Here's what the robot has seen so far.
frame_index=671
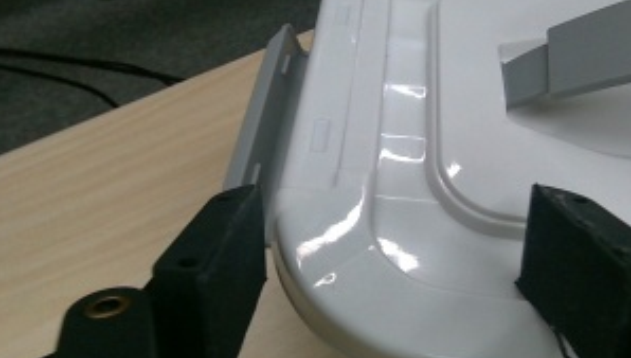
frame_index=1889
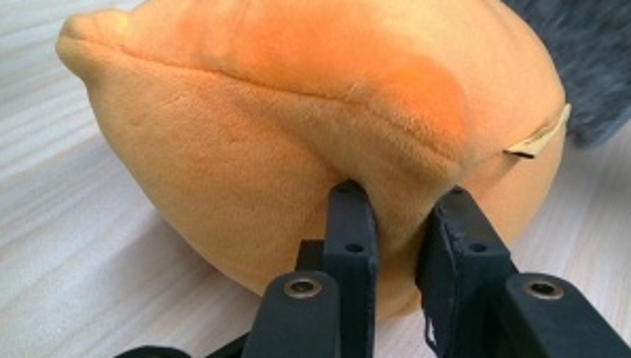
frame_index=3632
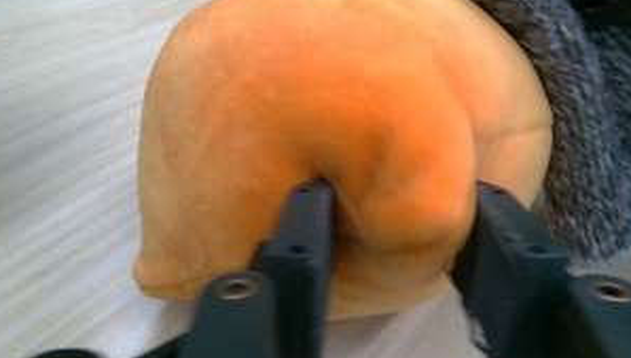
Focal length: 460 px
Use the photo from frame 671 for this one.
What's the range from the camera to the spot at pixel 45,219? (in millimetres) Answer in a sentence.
Looking through the camera, the spot at pixel 45,219 is about 265 mm away.
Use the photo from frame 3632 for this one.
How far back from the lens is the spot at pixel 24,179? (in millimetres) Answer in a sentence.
The depth of the spot at pixel 24,179 is 192 mm.
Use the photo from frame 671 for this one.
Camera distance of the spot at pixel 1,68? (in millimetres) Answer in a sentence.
Seen from the camera, the spot at pixel 1,68 lies at a depth of 1270 mm.
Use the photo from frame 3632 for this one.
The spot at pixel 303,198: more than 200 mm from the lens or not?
nope
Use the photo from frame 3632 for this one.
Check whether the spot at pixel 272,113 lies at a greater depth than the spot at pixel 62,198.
nope
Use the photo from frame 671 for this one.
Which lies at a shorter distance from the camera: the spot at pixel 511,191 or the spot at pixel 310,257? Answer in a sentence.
Between the spot at pixel 511,191 and the spot at pixel 310,257, the one that comes first in depth is the spot at pixel 310,257.
